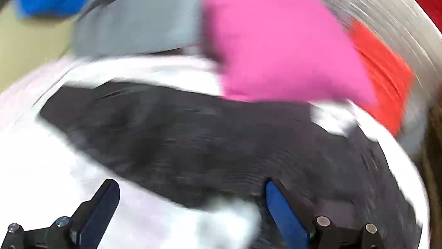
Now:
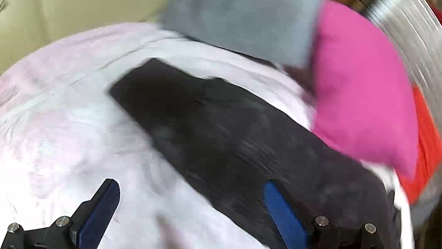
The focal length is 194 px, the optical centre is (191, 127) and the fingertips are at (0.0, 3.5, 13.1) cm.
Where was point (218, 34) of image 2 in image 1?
[116, 45]
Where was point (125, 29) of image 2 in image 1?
[46, 69]
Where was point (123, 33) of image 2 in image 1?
[46, 73]
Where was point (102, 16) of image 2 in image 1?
[28, 66]
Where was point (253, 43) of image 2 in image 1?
[147, 41]
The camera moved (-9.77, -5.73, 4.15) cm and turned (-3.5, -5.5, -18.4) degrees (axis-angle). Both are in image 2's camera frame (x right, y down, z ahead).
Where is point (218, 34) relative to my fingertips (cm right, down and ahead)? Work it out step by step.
Match in image 1: (116, 45)
Lens distortion: too large to triangulate
Depth ≈ 29.0 cm
Right of the camera ≈ 4.4 cm
Down from the camera ≈ -15.2 cm
Offset = (right, down, depth) - fingertips = (4.4, -15.2, 29.0) - (0.0, 3.5, 13.1) = (4.4, -18.7, 15.9) cm
Between the fingers? no
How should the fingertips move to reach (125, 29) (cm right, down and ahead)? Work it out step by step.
Match in image 1: (46, 69)
Lens distortion: too large to triangulate
Depth ≈ 26.3 cm
Right of the camera ≈ -10.3 cm
Down from the camera ≈ -15.4 cm
Offset = (right, down, depth) - fingertips = (-10.3, -15.4, 26.3) - (0.0, 3.5, 13.1) = (-10.3, -18.9, 13.2) cm
Between the fingers? no
